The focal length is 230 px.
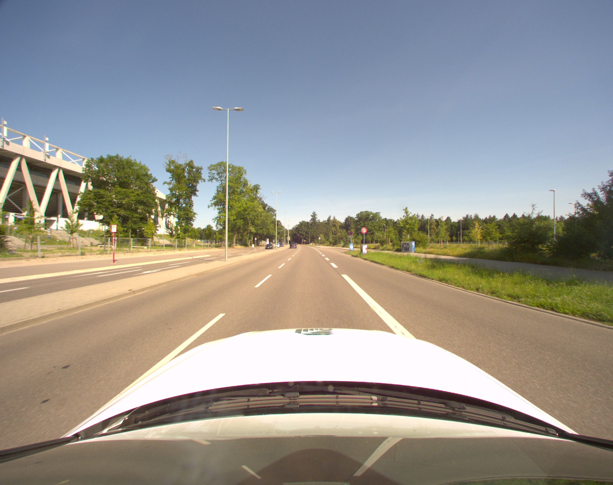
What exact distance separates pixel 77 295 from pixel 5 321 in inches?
89.5

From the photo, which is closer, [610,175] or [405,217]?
[610,175]

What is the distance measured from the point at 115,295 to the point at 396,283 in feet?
29.8

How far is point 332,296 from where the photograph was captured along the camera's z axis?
6.63 m

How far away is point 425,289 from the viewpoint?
7.56 metres

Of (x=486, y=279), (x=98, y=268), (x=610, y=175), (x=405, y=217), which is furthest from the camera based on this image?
(x=405, y=217)

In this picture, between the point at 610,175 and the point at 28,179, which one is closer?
the point at 610,175

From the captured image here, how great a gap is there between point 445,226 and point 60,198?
108765 millimetres

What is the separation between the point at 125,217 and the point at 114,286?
47.0 meters

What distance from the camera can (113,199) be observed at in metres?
45.4

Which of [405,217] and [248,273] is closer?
[248,273]

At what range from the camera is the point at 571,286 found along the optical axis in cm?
661

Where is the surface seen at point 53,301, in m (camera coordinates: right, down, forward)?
(-6.60, 1.54, 5.89)

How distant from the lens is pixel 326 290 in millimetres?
7256

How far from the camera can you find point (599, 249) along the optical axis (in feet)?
36.4

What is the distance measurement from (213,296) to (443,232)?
5854cm

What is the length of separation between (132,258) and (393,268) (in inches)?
1022

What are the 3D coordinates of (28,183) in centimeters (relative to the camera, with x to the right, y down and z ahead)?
(-6747, -1355, 5492)

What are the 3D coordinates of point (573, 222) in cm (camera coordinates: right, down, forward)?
(1355, -98, 1181)

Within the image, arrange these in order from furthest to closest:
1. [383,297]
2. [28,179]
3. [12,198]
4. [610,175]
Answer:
[12,198], [28,179], [610,175], [383,297]

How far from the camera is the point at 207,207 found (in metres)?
55.6

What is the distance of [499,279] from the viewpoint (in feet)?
27.1

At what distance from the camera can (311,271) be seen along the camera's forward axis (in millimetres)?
11904
